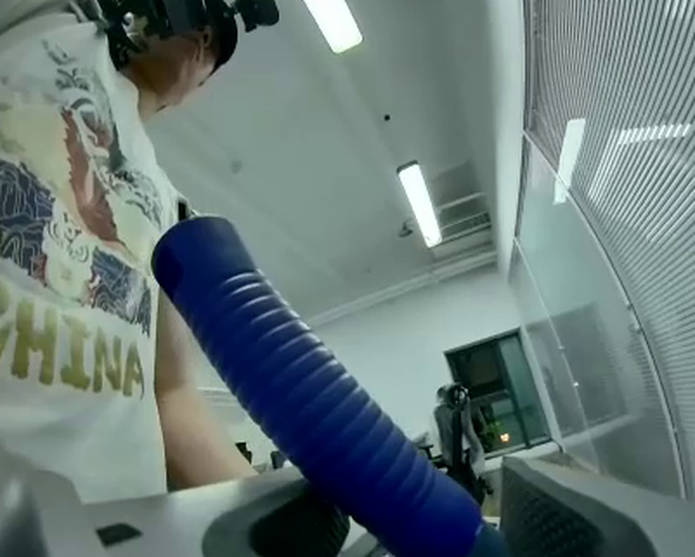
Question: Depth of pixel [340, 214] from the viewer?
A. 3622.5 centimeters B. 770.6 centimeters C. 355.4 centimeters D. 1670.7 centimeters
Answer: C

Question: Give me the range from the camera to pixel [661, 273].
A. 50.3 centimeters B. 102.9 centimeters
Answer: A

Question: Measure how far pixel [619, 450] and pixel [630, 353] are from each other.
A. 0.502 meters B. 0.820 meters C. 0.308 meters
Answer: B

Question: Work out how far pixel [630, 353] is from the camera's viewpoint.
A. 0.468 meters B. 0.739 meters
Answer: B

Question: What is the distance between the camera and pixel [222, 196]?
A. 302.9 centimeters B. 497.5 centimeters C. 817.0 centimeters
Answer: A

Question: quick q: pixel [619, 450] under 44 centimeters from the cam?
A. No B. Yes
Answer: A

